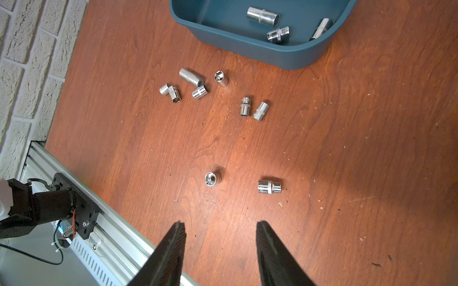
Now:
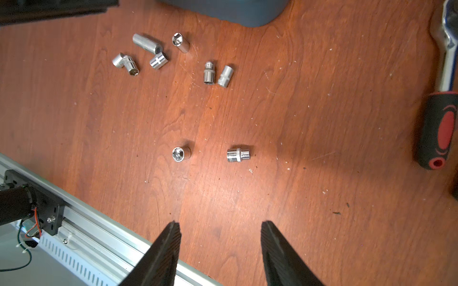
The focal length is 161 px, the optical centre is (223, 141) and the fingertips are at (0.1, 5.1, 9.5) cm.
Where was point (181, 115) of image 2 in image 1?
[215, 142]
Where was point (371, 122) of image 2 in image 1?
[416, 171]
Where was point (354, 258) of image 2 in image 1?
out of view
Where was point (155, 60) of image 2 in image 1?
[196, 92]
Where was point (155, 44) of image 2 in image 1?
[198, 78]
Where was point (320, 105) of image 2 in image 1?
[356, 147]
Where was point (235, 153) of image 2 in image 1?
[266, 185]
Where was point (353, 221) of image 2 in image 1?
[397, 277]
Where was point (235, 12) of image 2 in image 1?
[275, 57]
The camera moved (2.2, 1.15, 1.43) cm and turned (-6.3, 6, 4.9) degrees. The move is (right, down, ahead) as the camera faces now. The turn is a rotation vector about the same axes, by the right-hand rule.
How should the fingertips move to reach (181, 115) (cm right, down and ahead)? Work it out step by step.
Match in image 1: (215, 142)
Lens distortion: small
With the camera's turn undone = (215, 142) rotated by (6.3, -6, -4.9) degrees = (197, 126)
Parallax in x = 197 - 181 = 16 px
Pixels from centre = 197 - 223 = -26 px
Depth = (focal length * move right - pixels from centre * move ahead) / parallax = (161 * 2.2 - (-26) * 1.43) / 16 = (354.2 - (-37.18)) / 16 = 391.38 / 16 = 24.5 cm
Right of the camera: about -6.2 cm
Down from the camera: about -3.7 cm
From the fingertips = (right, down, depth) - fingertips = (-6.2, -3.7, 24.5) - (0.1, 5.1, 9.5) = (-6.3, -8.8, 15.0) cm
Is that point where the fingertips would close? no
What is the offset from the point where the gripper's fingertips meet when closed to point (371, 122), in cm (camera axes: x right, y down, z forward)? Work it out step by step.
Match in image 1: (416, 171)
Lens distortion: small, but non-square pixels can throw off triangulation
Depth: about 17.1 cm
Right of the camera: about 15.9 cm
Down from the camera: about -1.9 cm
From the fingertips = (right, down, depth) - fingertips = (15.9, -1.9, 17.1) - (0.1, 5.1, 9.5) = (15.8, -7.0, 7.6) cm
Is that point where the fingertips would close? no
